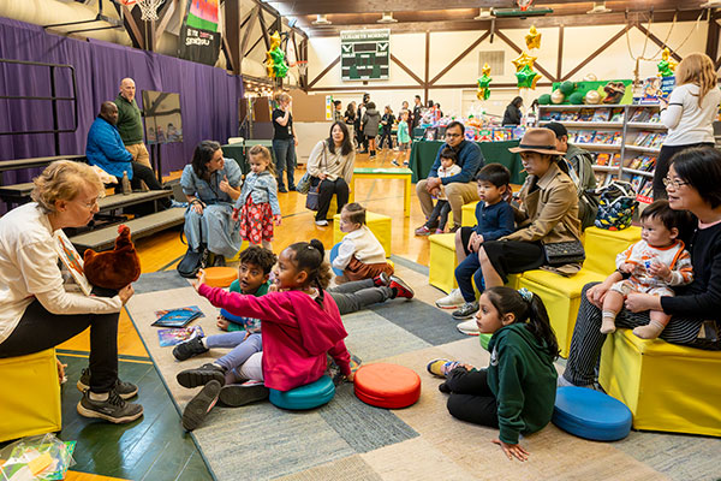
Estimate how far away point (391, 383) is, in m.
2.467
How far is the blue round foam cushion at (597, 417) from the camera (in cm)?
219.3
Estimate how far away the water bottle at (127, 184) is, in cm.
585.5
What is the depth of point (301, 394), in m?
2.391
